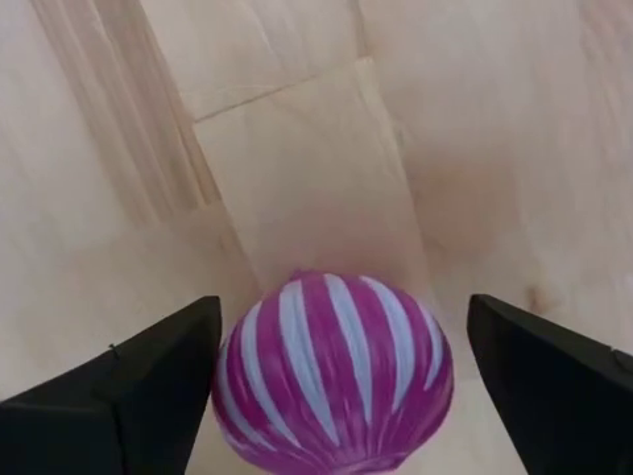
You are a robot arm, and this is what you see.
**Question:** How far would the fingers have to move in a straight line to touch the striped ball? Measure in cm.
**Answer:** ~3.2 cm

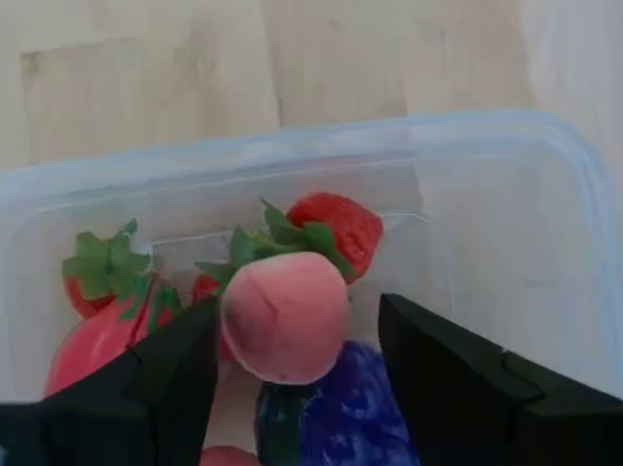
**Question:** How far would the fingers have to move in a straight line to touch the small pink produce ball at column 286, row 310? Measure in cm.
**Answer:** ~0.5 cm

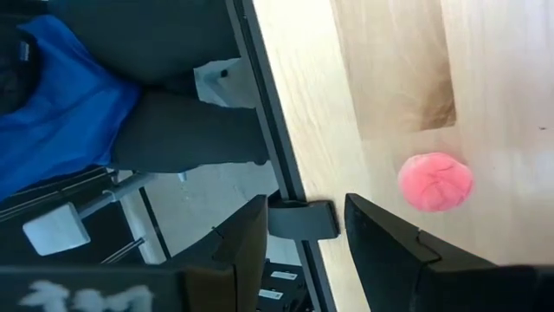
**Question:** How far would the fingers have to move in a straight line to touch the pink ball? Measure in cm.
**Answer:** ~6.2 cm

